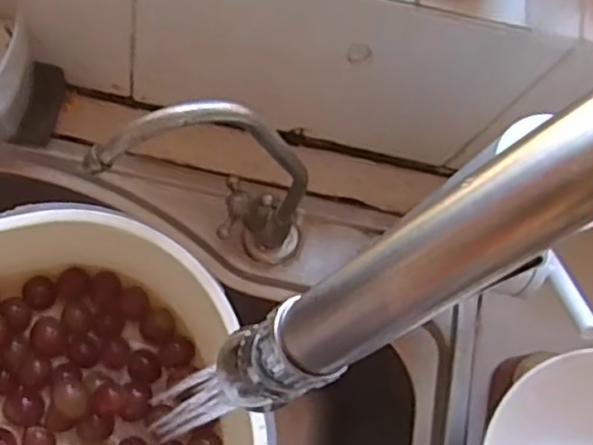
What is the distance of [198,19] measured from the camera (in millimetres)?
455

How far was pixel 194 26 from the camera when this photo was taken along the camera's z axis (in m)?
0.458

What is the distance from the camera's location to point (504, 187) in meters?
0.139

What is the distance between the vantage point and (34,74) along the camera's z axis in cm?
47.4

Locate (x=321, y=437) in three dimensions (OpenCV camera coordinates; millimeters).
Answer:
(19, 207, 629)

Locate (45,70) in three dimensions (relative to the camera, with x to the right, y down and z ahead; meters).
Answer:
(-0.193, -0.116, 0.484)

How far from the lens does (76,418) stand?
39.4cm

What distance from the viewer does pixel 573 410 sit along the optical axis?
44.4 centimetres

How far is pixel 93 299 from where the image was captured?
1.422ft

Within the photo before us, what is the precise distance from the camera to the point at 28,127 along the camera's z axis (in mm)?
458

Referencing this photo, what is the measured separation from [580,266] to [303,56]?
1.638ft

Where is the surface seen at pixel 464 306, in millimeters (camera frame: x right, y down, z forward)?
(119, 65, 524)

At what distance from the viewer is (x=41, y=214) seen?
0.376m
